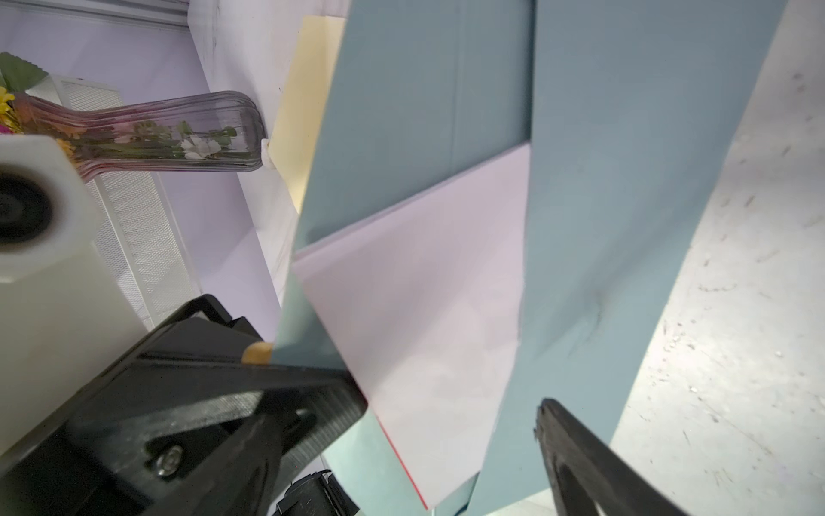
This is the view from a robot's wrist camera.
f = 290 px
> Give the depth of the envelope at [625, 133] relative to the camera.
About 3.5 inches
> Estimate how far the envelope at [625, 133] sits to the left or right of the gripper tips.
Right: 2.6 inches
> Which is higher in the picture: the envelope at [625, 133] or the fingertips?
The envelope at [625, 133]
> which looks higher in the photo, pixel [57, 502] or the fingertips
The fingertips
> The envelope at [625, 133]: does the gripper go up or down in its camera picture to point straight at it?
Up
